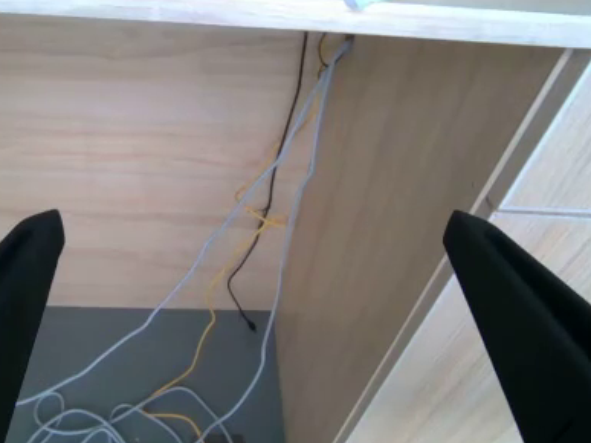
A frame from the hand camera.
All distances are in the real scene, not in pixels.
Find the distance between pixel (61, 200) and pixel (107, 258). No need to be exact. 7 inches.
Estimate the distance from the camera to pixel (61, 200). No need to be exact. 39 inches.
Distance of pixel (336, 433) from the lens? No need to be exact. 30 inches.
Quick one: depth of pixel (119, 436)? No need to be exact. 40 inches.
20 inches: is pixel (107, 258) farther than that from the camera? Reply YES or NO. YES.
